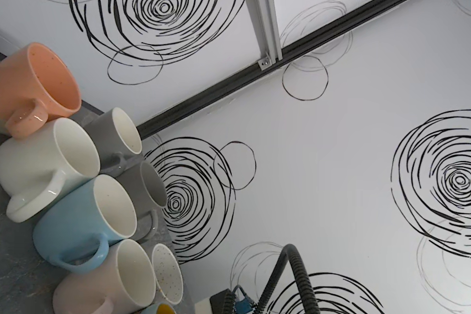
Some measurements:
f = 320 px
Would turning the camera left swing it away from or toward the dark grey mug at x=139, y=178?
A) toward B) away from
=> A
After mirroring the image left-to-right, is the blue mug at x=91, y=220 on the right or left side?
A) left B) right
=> B
